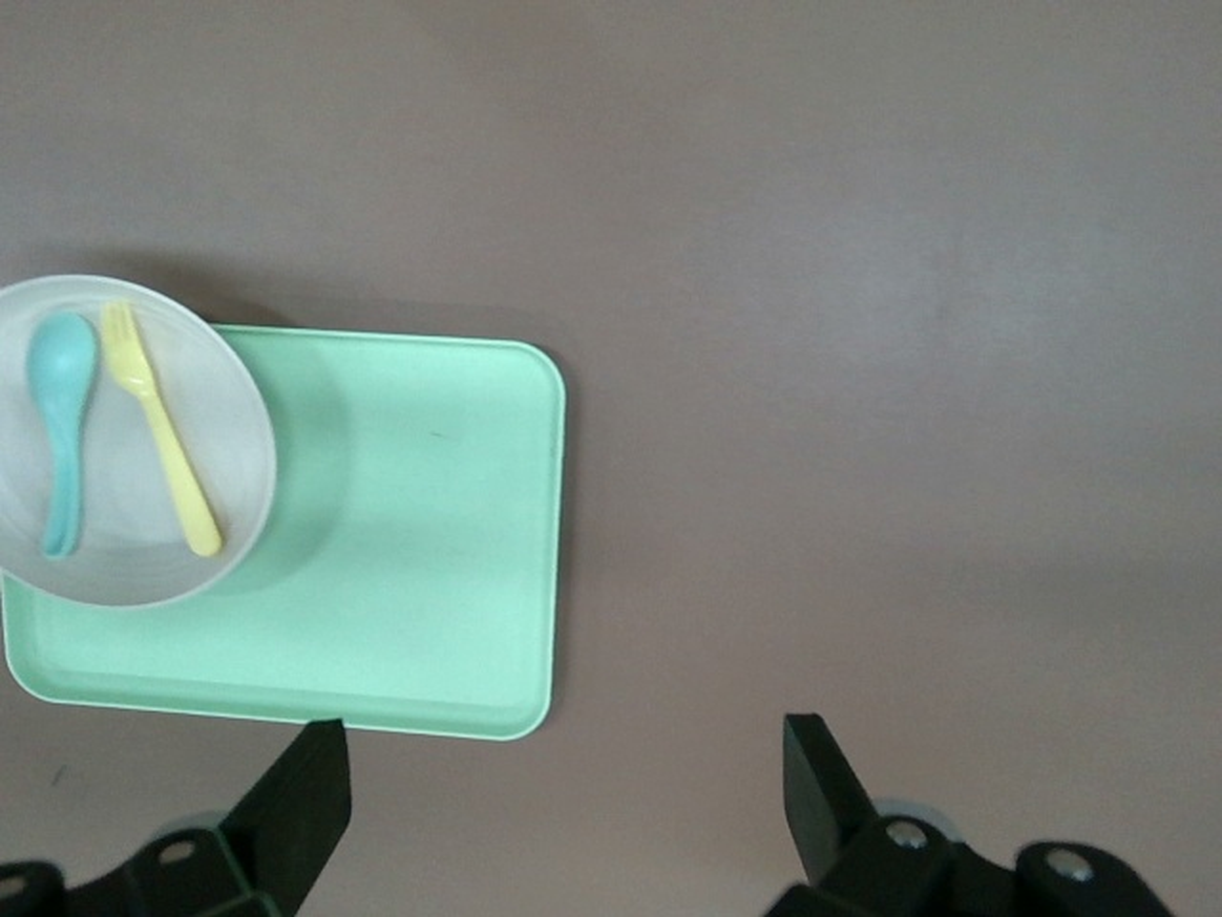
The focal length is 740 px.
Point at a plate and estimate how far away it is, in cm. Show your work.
Pixel: (134, 558)
Opposite edges: (138, 285), (138, 604)
Size in the image = 604 - 285 = 319 px
Real size ≈ 19.9 cm
Depth = focal length * real size / size in the image = 740 * 19.9 / 319 = 46.2 cm
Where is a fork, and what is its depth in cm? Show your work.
Pixel: (125, 354)
Opposite edges: (106, 306), (206, 557)
Size in the image = sqrt((206 - 106)^2 + (557 - 306)^2) = 270 px
Real size ≈ 16.4 cm
Depth = focal length * real size / size in the image = 740 * 16.4 / 270 = 44.9 cm
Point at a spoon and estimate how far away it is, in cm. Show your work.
Pixel: (62, 362)
Opposite edges: (62, 312), (62, 556)
Size in the image = 556 - 312 = 244 px
Real size ≈ 15.7 cm
Depth = focal length * real size / size in the image = 740 * 15.7 / 244 = 47.6 cm
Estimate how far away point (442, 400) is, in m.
0.467
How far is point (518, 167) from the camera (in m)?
0.445
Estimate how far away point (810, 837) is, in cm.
12.7
